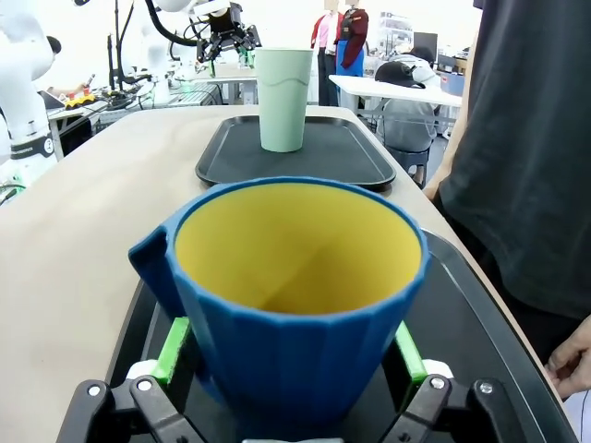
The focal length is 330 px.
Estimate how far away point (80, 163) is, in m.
0.489
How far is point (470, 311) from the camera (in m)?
0.232
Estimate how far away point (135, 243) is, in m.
0.301
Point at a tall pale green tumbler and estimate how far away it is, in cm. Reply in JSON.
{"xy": [282, 69], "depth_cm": 43.4}
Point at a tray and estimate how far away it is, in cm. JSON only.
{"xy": [337, 151], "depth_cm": 52.6}
